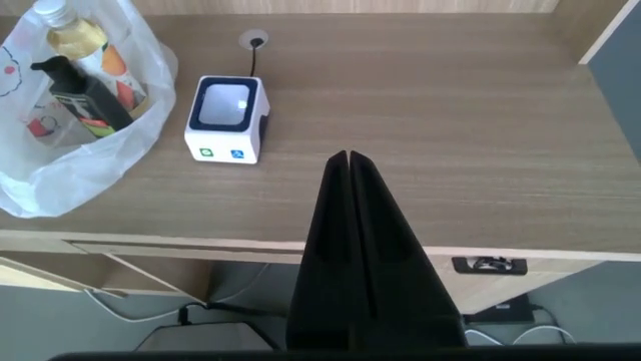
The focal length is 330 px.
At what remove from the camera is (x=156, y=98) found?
474mm

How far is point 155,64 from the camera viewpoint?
50.7 cm

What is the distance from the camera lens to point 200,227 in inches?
16.18

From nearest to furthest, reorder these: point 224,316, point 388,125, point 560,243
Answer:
point 560,243 → point 388,125 → point 224,316

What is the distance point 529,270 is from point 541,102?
261 mm

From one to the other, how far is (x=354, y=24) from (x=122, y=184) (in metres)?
0.484

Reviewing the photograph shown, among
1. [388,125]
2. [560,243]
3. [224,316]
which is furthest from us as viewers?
[224,316]

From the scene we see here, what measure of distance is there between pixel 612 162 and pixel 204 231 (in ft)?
1.827

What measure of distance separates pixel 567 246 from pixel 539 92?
0.845 feet

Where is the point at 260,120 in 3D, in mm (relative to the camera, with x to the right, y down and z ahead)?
(-82, -83, 467)

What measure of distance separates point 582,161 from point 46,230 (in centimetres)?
72.9

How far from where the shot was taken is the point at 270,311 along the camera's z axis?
1.007 m

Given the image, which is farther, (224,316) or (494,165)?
(224,316)

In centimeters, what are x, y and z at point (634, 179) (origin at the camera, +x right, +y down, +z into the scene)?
(42.2, 0.1, 43.3)

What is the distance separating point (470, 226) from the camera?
404 millimetres

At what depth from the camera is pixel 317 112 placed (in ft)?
1.662

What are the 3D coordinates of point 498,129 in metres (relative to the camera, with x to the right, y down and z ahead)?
(0.265, -0.072, 0.479)

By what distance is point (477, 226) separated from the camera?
40.3cm

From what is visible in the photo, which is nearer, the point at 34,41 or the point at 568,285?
the point at 34,41

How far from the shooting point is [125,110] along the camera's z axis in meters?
0.491

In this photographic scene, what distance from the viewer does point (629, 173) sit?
0.437 m

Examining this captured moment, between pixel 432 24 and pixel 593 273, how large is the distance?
40.52 inches
